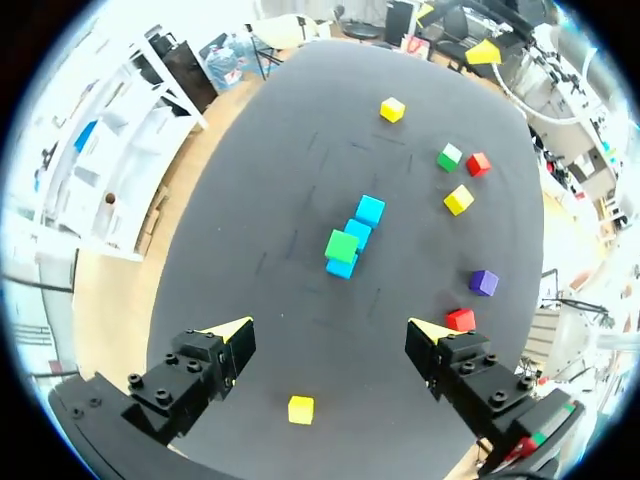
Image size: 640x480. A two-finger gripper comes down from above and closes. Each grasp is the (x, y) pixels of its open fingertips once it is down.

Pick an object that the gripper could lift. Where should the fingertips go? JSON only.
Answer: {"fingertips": [[380, 107], [401, 121]]}

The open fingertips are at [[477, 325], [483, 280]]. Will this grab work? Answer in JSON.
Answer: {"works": false, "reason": "finger_hits_object"}

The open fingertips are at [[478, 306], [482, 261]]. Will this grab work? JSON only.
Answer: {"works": true}

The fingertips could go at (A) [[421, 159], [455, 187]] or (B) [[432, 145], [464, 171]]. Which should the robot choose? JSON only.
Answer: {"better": "B", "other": "misses"}

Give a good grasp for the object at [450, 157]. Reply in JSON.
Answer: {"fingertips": [[435, 151], [458, 169]]}

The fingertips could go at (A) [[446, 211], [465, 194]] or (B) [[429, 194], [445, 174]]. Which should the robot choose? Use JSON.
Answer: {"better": "A", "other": "misses"}

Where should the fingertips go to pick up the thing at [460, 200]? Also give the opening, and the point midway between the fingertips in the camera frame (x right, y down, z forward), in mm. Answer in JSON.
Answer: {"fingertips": [[439, 187], [466, 223]], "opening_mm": 69, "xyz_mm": [189, -60, 278]}

